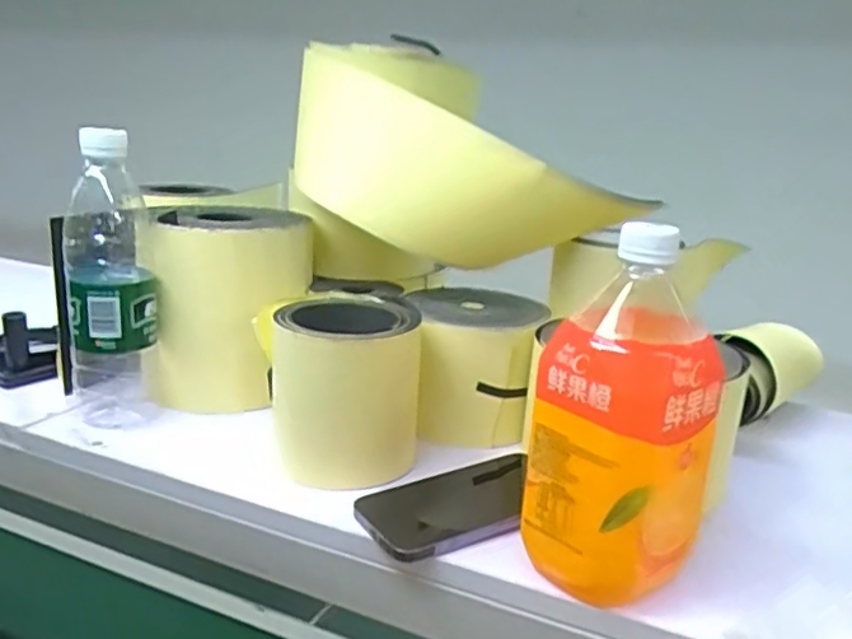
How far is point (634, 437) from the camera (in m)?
0.35
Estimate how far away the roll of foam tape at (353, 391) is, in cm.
54.0
